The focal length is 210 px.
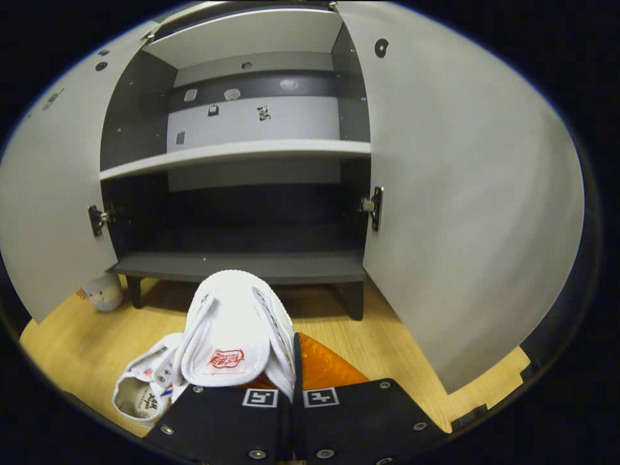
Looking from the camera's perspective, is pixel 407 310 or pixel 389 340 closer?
pixel 407 310

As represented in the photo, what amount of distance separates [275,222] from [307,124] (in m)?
0.310

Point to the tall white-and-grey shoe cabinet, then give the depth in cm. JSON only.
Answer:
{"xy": [235, 265], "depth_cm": 31.0}

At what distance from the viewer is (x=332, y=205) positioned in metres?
0.560

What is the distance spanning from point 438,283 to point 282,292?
338 millimetres

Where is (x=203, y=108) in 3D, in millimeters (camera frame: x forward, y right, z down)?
(410, -278, -390)

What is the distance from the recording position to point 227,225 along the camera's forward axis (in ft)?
1.681

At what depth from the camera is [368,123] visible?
11.05 inches

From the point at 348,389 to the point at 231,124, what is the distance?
1.938 feet

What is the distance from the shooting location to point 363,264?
12.57 inches

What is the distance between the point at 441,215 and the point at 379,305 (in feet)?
0.988

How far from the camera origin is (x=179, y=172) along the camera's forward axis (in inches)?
18.97

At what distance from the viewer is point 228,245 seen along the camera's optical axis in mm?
385

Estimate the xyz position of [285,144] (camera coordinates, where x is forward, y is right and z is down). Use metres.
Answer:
(0.252, -0.031, -0.133)

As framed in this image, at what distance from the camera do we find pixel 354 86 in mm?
288

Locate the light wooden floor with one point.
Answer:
[67, 342]

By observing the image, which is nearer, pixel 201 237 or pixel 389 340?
pixel 389 340

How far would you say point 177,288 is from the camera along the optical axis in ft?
1.319

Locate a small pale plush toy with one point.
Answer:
(103, 292)

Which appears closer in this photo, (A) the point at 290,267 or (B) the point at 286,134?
(A) the point at 290,267
